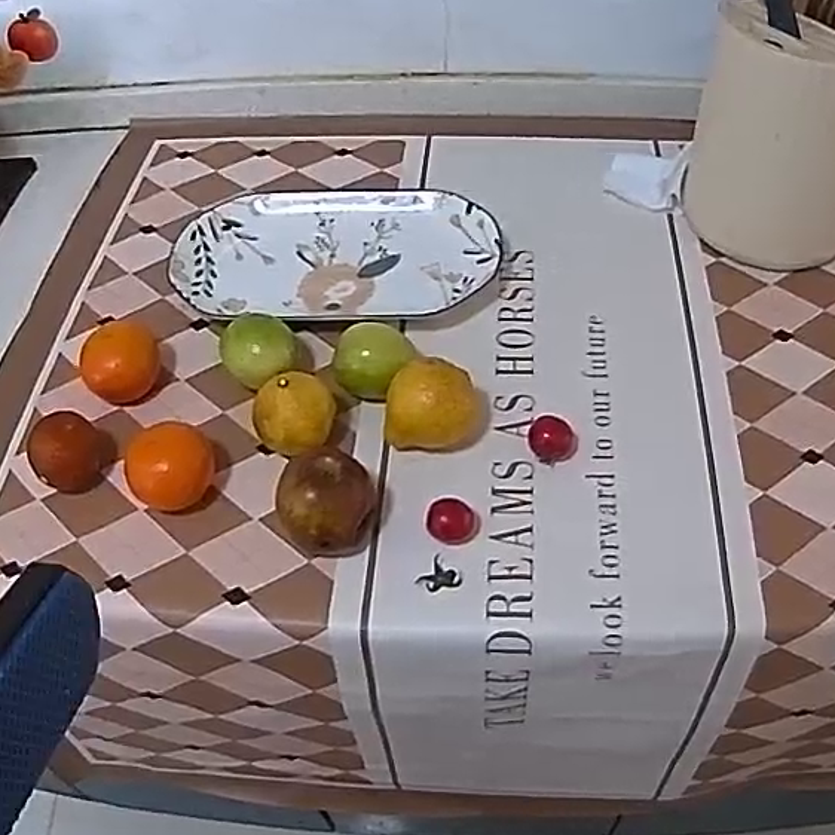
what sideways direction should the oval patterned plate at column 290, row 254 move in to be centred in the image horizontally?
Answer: right
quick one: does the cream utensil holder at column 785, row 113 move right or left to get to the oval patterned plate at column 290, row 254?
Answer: left
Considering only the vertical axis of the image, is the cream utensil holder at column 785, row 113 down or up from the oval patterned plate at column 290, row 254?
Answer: up
